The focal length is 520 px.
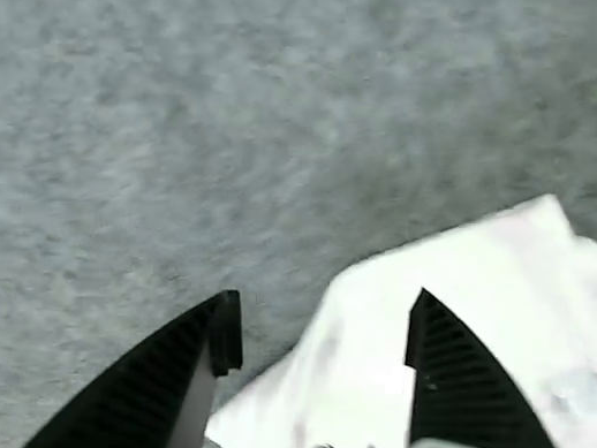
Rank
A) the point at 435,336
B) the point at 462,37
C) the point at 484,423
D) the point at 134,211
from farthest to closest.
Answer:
the point at 134,211 → the point at 462,37 → the point at 435,336 → the point at 484,423

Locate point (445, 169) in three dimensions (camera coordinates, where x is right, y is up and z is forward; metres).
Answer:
(0.044, 0.016, 0.160)

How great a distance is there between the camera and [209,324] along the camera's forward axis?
0.118 meters

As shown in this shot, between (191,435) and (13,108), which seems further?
(13,108)

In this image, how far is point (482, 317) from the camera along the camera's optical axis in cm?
17.7

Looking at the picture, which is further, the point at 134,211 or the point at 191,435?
the point at 134,211

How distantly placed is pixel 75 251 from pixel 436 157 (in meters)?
0.119

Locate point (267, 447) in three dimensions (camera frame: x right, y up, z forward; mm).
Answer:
(-12, -89, 210)

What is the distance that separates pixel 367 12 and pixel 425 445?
0.340 ft

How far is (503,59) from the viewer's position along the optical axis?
144mm

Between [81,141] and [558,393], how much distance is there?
0.601ft

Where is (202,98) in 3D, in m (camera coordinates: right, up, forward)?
(-0.027, 0.035, 0.146)

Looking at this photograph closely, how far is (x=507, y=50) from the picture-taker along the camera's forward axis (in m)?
0.143

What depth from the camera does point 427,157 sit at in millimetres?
158

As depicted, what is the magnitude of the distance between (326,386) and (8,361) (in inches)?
4.81

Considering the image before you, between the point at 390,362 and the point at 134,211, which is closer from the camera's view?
the point at 134,211

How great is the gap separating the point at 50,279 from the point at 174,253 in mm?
45

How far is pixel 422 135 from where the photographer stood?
154 millimetres

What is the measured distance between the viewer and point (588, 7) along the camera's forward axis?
0.455ft

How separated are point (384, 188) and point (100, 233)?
0.300 ft

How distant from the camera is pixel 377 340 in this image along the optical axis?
188 millimetres

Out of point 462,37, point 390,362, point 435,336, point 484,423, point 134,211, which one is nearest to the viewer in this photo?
point 484,423

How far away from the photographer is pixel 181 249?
0.562 ft
